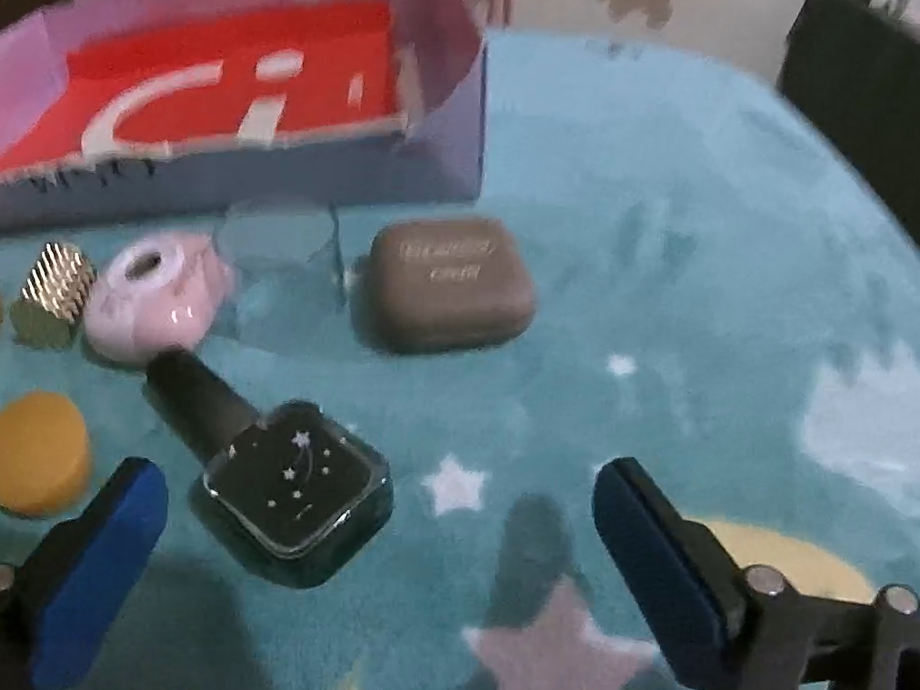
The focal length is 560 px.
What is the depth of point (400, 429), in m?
0.149
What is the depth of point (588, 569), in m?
0.115
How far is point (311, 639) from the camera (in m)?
0.109
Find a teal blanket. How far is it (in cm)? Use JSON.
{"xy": [742, 327], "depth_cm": 16.6}
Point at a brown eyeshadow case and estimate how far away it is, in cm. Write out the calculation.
Pixel: (445, 282)
Edge pixels: (367, 291), (529, 276)
Apparent span = sqrt((529 - 367)**2 + (291 - 276)**2) = 163 px
True span ~ 4.9 cm
Distance = focal length * true span / apparent span = 560 * 4.9 / 163 = 16.8 cm
